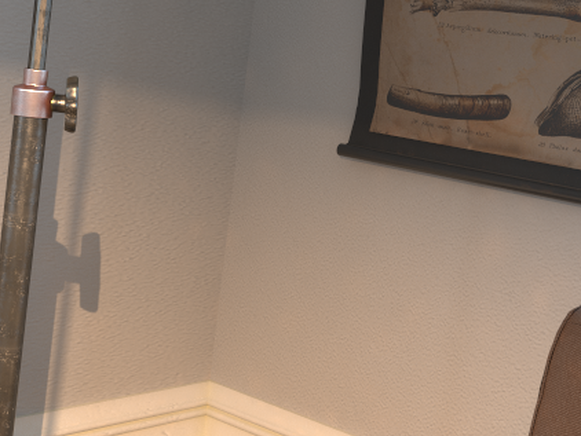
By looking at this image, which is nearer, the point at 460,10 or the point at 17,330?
the point at 17,330

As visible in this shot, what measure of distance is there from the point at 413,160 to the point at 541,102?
276mm

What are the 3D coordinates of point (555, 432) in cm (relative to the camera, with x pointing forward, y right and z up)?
(134, 29, -24)

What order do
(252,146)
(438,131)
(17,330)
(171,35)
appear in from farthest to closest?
1. (252,146)
2. (171,35)
3. (438,131)
4. (17,330)

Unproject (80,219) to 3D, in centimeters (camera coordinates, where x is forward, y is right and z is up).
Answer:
(227, -38, 0)

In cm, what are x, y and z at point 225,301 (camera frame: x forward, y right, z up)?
(256, -13, -17)

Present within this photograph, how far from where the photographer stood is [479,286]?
7.00 ft

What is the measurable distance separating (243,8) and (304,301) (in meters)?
0.60

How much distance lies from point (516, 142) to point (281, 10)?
0.64m

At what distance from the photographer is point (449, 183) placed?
2.17 m

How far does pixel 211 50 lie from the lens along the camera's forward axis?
2.42 metres

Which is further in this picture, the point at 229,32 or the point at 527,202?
the point at 229,32

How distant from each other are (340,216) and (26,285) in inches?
46.2

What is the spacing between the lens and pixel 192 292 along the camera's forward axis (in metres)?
2.51

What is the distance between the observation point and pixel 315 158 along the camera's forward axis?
93.8 inches

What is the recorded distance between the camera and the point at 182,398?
2530mm

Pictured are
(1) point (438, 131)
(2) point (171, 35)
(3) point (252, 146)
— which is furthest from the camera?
(3) point (252, 146)

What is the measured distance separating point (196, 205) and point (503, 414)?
0.76 meters

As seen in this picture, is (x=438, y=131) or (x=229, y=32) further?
(x=229, y=32)

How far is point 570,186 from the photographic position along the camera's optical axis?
1963mm

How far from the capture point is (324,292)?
2.38 m

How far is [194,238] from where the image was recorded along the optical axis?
2490 millimetres

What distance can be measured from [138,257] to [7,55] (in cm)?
50
